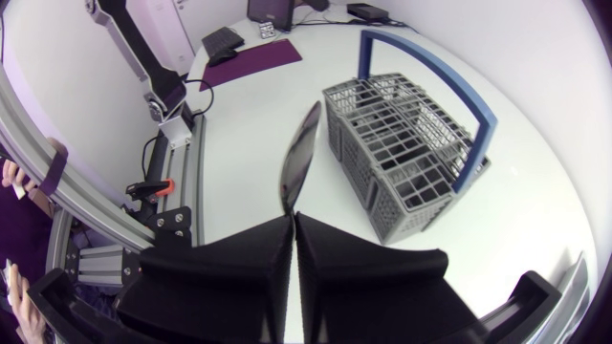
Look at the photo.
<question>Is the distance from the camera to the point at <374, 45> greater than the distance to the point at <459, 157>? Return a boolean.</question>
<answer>true</answer>
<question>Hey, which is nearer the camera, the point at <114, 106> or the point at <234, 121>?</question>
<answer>It looks like the point at <234, 121> is nearer.</answer>
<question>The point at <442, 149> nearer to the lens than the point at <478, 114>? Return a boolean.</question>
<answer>false</answer>
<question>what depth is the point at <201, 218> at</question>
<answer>It's 0.336 m away.</answer>
